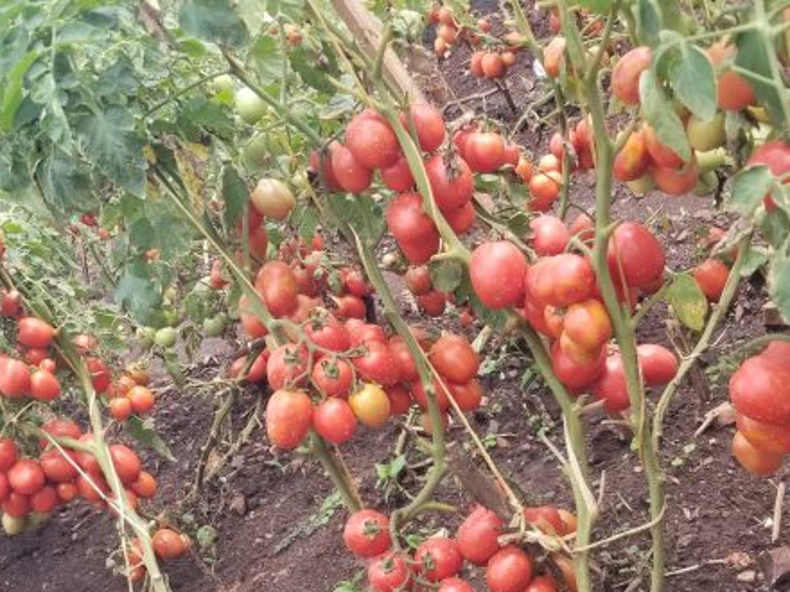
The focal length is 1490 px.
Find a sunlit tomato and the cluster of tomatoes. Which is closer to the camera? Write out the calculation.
Sunlit tomato: pixel (498, 273), depth ≈ 126.5 cm
Cluster of tomatoes: pixel (446, 564), depth ≈ 144.8 cm
Depths: 126.5 < 144.8
Answer: sunlit tomato
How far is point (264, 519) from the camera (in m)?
2.097
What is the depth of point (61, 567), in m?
2.234
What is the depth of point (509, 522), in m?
1.426
